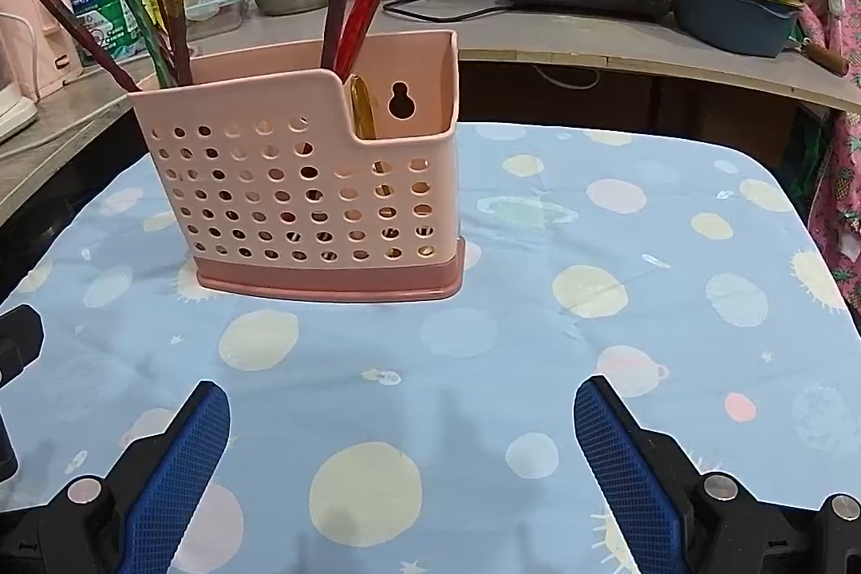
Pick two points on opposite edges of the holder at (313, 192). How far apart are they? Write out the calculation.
True size ~ 15.9 cm
Edges: (292, 42), (300, 300)
Size in the image = sqrt((300 - 292)**2 + (300 - 42)**2) = 258 px
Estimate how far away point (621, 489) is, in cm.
7.9
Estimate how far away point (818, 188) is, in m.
0.636
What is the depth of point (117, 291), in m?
0.332
